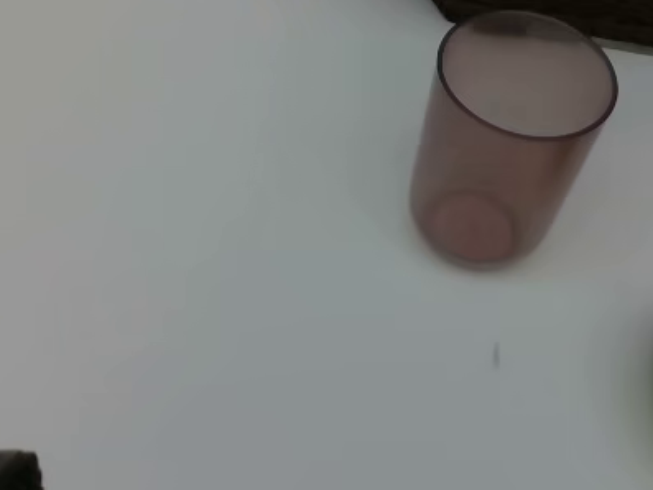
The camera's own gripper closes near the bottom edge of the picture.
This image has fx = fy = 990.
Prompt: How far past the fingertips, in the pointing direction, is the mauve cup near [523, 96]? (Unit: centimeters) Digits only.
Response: 29.2

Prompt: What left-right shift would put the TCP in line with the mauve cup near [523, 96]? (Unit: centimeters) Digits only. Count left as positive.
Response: -6.8

